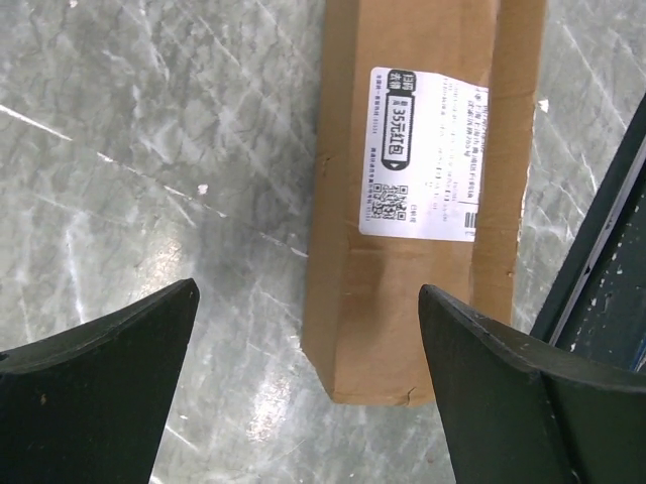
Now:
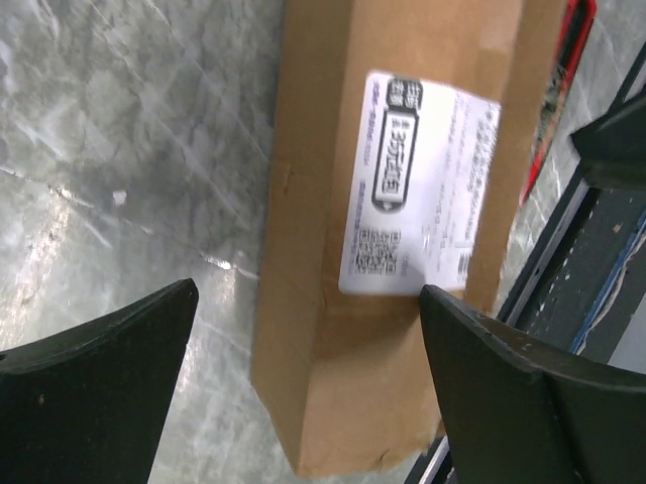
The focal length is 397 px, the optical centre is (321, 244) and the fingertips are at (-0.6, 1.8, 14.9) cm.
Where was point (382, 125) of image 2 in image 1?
[385, 104]
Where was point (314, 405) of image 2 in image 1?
[345, 335]
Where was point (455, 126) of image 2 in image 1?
[446, 102]
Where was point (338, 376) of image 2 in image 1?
[364, 308]
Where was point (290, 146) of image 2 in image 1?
[326, 141]
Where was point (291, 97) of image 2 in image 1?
[326, 105]
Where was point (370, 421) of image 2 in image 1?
[395, 356]
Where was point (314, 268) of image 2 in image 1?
[341, 220]
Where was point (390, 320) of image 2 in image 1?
[404, 259]
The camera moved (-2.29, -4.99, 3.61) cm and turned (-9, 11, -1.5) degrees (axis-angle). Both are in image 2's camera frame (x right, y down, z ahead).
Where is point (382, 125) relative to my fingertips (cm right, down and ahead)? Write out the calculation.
In image 1: (385, 104)
Lens distortion: small
With the camera's turn undone = (385, 104) rotated by (9, -11, 1.5) degrees = (315, 32)
Shift in y = 32 - 125 = -93 px
Pixels from centre = 32 - 244 = -212 px
Depth = (focal length * move down - pixels from centre * move ahead) / shift = (397 * (-4.99) - (-212) * 3.61) / (-93) = (-1981.03 - (-765.32)) / (-93) = -1215.71 / (-93) = 13.1 cm
Right of the camera = (x - centre x) * depth / focal length = (382 - 321) * 13.1 / 397 = 2.0 cm
Down from the camera = (y - centre y) * depth / focal length = (125 - 244) * 13.1 / 397 = -3.9 cm
From the fingertips = (right, down, depth) - fingertips = (2.0, -3.9, 13.1) - (-0.6, 1.8, 14.9) = (2.6, -5.7, -1.8) cm
Between the fingers? no
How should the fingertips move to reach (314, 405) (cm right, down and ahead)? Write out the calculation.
In image 1: (345, 335)
Lens distortion: small
With the camera's turn undone = (345, 335) rotated by (9, -11, 1.5) degrees = (267, 271)
Shift in y = 271 - 405 = -134 px
Pixels from centre = 271 - 244 = 27 px
Depth = (focal length * move down - pixels from centre * move ahead) / shift = (397 * (-4.99) - 27 * 3.61) / (-134) = (-1981.03 - 97.47) / (-134) = -2078.5 / (-134) = 15.5 cm
Right of the camera = (x - centre x) * depth / focal length = (314 - 321) * 15.5 / 397 = -0.3 cm
Down from the camera = (y - centre y) * depth / focal length = (405 - 244) * 15.5 / 397 = 6.3 cm
From the fingertips = (right, down, depth) - fingertips = (-0.3, 6.3, 15.5) - (-0.6, 1.8, 14.9) = (0.3, 4.5, 0.6) cm
Between the fingers? no
